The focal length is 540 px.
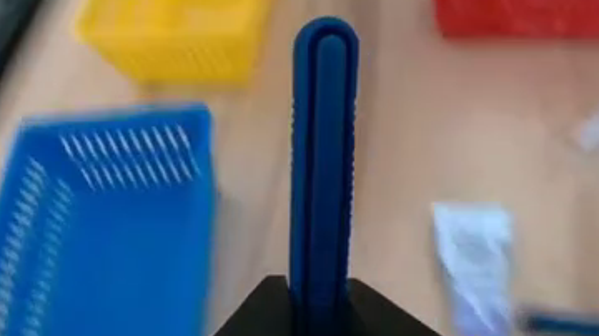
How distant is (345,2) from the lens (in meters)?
0.385

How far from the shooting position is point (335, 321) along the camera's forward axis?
3.55 inches

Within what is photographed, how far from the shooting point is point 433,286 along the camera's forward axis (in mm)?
270

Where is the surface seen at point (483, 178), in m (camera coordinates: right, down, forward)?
(0.099, 0.006, 0.299)

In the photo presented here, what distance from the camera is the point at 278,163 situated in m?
0.322

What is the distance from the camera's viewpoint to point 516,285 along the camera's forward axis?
0.872 feet

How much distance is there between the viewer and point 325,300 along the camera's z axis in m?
0.090

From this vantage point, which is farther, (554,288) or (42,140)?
(42,140)

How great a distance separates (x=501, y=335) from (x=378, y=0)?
24.0 centimetres

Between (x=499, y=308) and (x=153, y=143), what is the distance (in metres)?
0.194

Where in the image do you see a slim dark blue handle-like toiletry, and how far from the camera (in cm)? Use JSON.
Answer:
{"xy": [323, 158], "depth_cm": 8.4}

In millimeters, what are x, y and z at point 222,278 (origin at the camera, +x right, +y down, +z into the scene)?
(-42, 60, 287)

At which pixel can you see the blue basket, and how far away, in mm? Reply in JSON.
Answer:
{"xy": [89, 248], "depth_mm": 303}

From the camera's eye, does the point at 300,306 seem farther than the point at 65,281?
No

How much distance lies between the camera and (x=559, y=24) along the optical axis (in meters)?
0.331

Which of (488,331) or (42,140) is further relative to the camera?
(42,140)

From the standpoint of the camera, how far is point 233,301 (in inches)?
10.99

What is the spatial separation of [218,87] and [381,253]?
158 millimetres

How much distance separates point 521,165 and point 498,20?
0.093 meters
